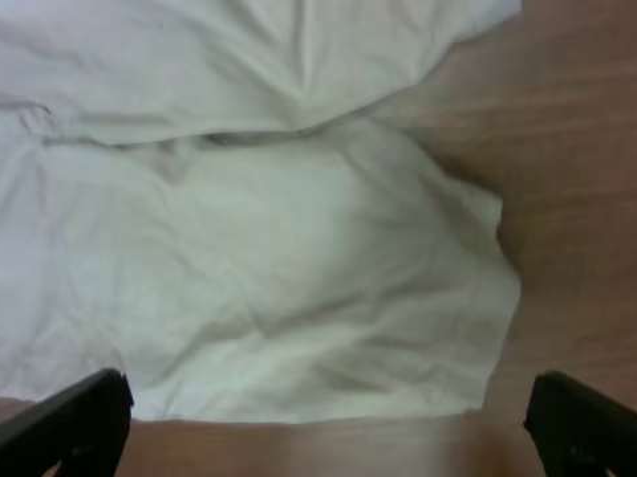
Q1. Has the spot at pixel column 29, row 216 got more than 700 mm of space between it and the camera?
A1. no

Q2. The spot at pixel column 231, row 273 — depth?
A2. 322 mm

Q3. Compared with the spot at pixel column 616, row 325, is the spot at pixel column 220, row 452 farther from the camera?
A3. yes

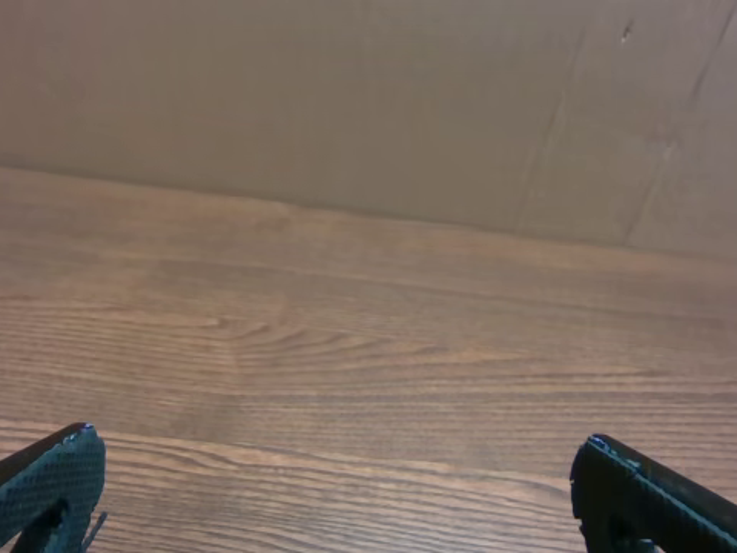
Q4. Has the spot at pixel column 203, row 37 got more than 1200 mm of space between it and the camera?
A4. no

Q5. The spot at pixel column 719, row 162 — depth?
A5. 598 mm

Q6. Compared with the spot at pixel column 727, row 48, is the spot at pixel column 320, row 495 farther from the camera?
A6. no

